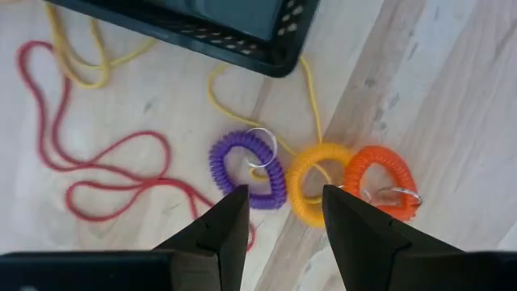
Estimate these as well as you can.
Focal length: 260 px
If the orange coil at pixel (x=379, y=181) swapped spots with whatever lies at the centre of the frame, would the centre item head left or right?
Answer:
right
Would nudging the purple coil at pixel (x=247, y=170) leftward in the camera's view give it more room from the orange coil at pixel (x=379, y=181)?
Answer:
yes
